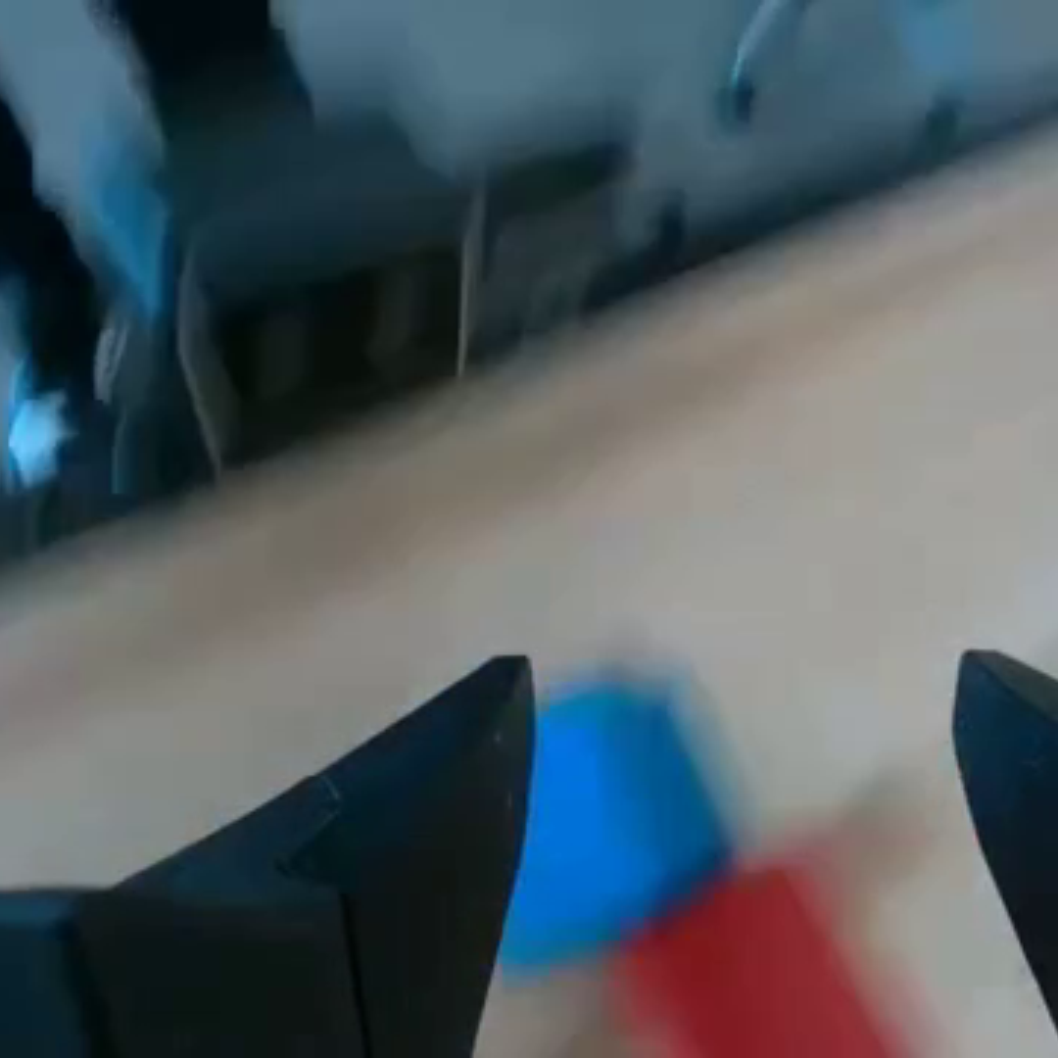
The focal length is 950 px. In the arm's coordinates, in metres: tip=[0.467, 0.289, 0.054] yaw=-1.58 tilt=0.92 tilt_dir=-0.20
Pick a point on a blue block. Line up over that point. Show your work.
Blue block: pixel (601, 809)
Spot straight below the gripper: (645, 808)
Gap right in the picture ~ -0.007 m
Gap up in the picture ~ -0.001 m
Picture right, in the arm's axes = (cos(yaw), sin(yaw)) = (cos(-1.58), sin(-1.58)) = (-0.009, -1.000)
Picture up, in the arm's axes = (-sin(yaw), cos(yaw)) = (1.000, -0.009)
Move = gap right * picture right + gap up * picture up = -0.007 * (-0.009, -1.000) + (-0.001) * (1.000, -0.009) = (-0.001, 0.007) m
Goal = tip + move = (0.467, 0.289) + (-0.001, 0.007) = (0.466, 0.296) m
Length of the move = sqrt((-0.001)**2 + 0.007**2) = 0.007 m
Lined up before moving (within 0.02 m)? 0.007 < 0.02, so yes
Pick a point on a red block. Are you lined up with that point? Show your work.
Red block: pixel (762, 956)
Spot straight below the gripper: (645, 808)
Gap right in the picture ~ 0.021 m
Gap up in the picture ~ -0.021 m
Picture right, in the arm's axes = (cos(yaw), sin(yaw)) = (cos(-1.58), sin(-1.58)) = (-0.009, -1.000)
Picture up, in the arm's axes = (-sin(yaw), cos(yaw)) = (1.000, -0.009)
Move = gap right * picture right + gap up * picture up = 0.021 * (-0.009, -1.000) + (-0.021) * (1.000, -0.009) = (-0.021, -0.021) m
Goal = tip + move = (0.467, 0.289) + (-0.021, -0.021) = (0.446, 0.268) m
Length of the move = sqrt((-0.021)**2 + (-0.021)**2) = 0.030 m
Lined up (within 0.02 m)? 0.030 >= 0.02, so no
